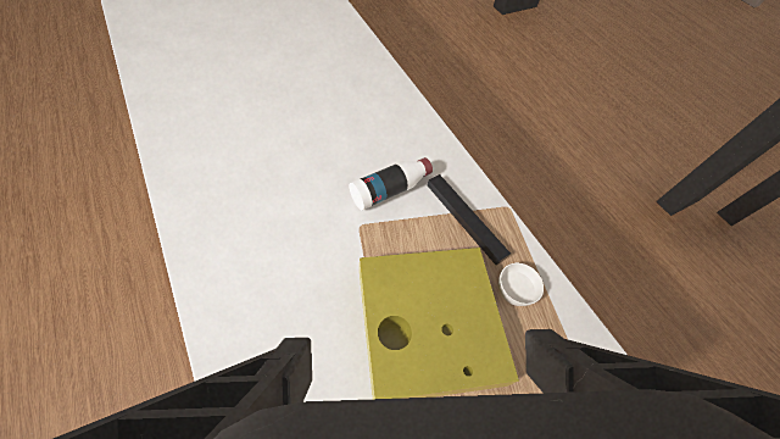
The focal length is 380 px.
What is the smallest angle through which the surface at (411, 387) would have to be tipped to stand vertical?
about 90°
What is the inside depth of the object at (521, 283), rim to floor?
about 0.019 meters
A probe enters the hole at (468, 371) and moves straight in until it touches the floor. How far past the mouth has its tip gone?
about 0.014 meters
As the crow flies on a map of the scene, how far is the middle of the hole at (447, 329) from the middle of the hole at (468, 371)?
about 0.053 meters
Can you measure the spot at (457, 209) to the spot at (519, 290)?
about 0.156 meters
